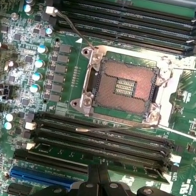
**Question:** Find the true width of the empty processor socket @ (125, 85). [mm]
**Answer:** 59 millimetres.

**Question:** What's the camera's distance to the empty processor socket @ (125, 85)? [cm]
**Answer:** 20.3 centimetres.

